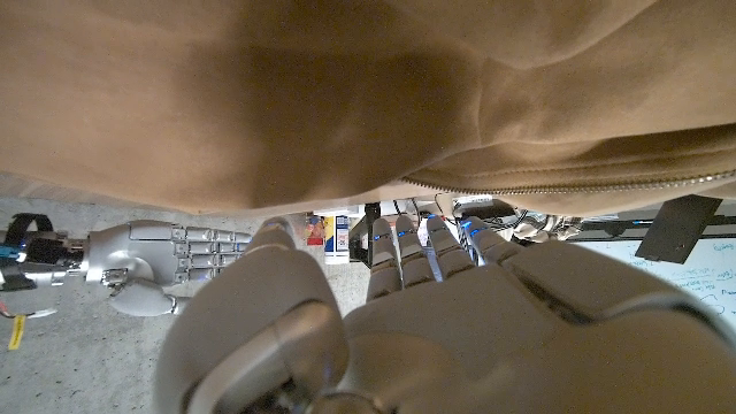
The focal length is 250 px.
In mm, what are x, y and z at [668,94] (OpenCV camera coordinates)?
(113, -43, 96)

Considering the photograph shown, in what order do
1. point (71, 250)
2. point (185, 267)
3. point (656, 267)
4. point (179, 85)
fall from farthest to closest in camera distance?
point (656, 267), point (185, 267), point (71, 250), point (179, 85)

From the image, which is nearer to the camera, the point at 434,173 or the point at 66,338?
the point at 434,173

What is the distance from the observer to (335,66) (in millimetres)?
92

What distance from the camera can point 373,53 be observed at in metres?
0.09

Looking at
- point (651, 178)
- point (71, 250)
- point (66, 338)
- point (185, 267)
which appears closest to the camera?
point (651, 178)

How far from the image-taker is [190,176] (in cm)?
10.9

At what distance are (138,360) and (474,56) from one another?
0.99 meters

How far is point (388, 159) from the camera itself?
111 millimetres

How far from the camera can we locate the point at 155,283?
326mm

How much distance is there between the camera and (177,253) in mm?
350

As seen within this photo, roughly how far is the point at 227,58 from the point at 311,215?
1.05 m

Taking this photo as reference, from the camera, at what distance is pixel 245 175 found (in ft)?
0.36

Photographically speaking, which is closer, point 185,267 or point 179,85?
point 179,85

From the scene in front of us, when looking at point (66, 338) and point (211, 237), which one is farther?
point (66, 338)

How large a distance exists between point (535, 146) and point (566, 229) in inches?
55.99

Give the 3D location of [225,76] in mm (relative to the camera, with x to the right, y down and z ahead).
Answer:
(-49, -45, 87)

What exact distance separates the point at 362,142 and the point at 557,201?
13.2 centimetres

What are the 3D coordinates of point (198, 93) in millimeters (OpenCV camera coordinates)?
(-59, -40, 89)

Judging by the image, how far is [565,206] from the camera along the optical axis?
161mm

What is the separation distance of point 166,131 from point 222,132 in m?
0.02

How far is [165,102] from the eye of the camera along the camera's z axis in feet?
0.29

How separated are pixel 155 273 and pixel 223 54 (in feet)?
1.17
